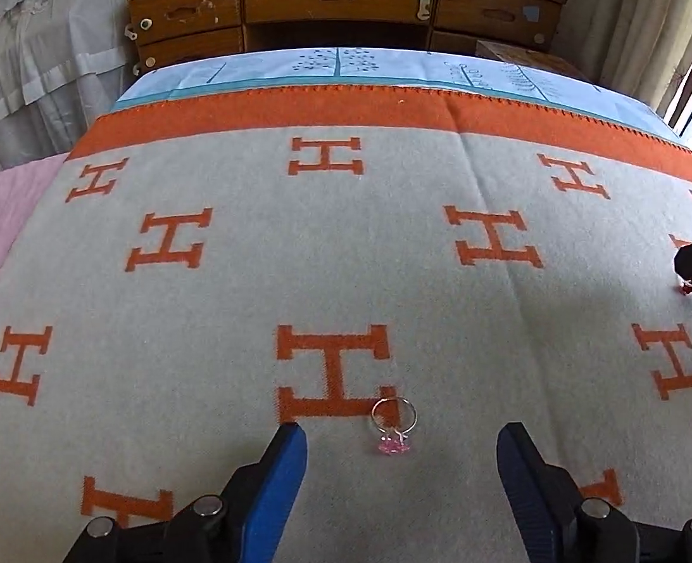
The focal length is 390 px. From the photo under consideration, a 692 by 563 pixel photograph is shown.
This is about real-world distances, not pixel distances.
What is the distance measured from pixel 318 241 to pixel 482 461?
0.409 ft

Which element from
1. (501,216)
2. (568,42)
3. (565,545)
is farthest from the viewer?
(568,42)

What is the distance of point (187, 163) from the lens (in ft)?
0.789

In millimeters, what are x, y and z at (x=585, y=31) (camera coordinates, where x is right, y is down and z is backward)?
(575, -679, -711)

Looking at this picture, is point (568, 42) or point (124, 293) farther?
point (568, 42)

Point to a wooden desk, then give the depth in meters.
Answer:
(336, 11), 0.840 meters

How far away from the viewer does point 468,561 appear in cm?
10.1

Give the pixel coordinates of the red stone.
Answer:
(687, 286)

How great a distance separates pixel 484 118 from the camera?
28.0 cm

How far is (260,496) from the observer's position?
7.6cm

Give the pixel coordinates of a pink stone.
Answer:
(393, 426)

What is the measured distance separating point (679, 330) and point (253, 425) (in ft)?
0.731

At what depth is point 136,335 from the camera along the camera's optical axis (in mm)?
160

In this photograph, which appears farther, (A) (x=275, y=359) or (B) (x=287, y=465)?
(A) (x=275, y=359)

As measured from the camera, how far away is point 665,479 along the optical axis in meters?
0.109

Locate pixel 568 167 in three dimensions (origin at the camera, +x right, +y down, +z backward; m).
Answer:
(0.159, -0.089, -0.244)

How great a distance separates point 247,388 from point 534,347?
0.397 ft

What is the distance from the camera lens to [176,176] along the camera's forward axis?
0.232 m

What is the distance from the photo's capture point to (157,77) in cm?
36.9

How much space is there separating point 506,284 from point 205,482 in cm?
15.6
